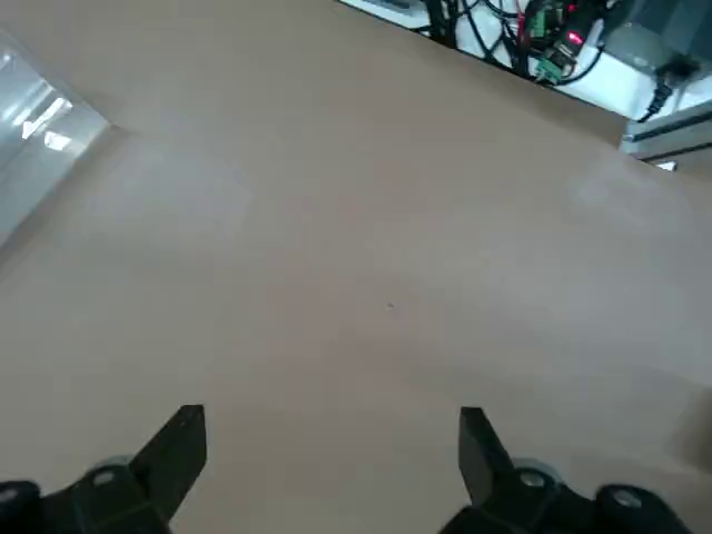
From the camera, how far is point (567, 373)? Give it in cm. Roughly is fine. ~53 cm
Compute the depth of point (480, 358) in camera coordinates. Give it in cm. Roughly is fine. ~51 cm
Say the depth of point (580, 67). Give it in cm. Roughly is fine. ~50 cm
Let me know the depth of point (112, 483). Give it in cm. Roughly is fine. ~9 cm
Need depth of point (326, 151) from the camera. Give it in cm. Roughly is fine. ~49 cm
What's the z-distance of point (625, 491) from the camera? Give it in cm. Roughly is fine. ~9 cm
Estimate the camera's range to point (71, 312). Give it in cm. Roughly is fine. ~47 cm
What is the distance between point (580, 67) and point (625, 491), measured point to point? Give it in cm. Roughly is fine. ~54 cm
